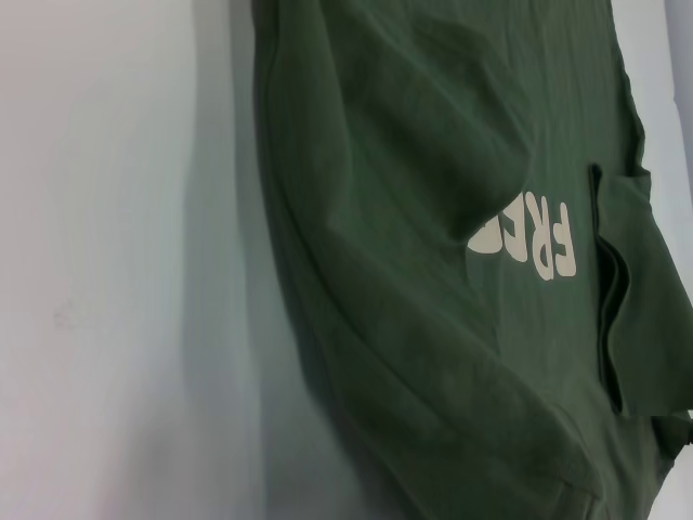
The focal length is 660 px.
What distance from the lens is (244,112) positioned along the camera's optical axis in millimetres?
192

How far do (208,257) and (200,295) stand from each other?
11 mm

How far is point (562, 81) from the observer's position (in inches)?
17.29

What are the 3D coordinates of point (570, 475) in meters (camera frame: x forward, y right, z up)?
(0.218, 0.075, -0.069)

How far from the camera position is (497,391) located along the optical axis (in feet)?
0.714

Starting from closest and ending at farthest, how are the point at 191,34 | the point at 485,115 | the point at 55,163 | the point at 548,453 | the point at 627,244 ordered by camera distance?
the point at 55,163, the point at 191,34, the point at 548,453, the point at 485,115, the point at 627,244

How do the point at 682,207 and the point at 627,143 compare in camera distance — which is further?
the point at 682,207

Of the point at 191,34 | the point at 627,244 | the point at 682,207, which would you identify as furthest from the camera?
the point at 682,207

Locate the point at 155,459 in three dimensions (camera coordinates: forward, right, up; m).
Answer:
(0.152, -0.042, -0.045)

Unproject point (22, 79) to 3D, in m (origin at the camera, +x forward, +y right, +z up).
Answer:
(0.139, -0.066, 0.039)

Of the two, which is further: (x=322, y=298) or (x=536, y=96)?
(x=536, y=96)

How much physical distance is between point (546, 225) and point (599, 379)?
11.1 cm

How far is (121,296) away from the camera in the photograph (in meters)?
0.151

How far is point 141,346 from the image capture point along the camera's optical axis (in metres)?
0.153

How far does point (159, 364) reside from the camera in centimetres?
15.6

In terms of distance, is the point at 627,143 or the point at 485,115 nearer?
the point at 485,115

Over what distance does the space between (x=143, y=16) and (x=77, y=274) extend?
69mm

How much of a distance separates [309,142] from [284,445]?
0.087 meters

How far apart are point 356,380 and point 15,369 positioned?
0.098m

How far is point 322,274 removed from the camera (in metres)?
0.194

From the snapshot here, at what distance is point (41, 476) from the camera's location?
0.428 ft

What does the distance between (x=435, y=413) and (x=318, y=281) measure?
2.22 inches

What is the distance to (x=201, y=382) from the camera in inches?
6.54
